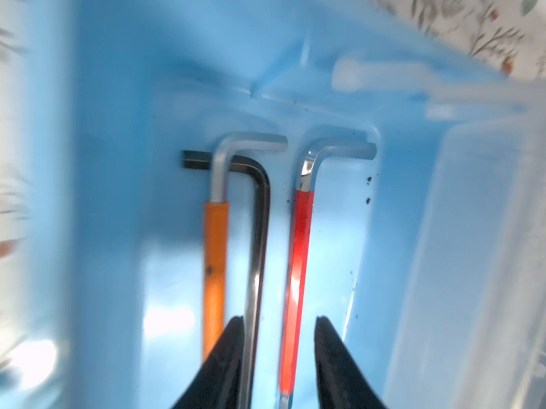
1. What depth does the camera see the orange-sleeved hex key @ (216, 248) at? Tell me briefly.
Looks like 11.5 centimetres.
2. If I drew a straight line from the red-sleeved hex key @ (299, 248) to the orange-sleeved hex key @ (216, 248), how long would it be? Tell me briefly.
It comes to 5.1 centimetres.
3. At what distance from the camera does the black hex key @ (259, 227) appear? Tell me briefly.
Depth: 13.3 centimetres.
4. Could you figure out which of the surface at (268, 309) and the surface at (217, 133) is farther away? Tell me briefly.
The farther one is the surface at (268, 309).
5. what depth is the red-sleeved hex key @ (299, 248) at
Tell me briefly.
Its depth is about 14.0 centimetres.
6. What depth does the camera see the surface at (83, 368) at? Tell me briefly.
12.0 centimetres from the camera.
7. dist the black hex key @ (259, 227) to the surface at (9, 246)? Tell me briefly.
10.8 centimetres or so.
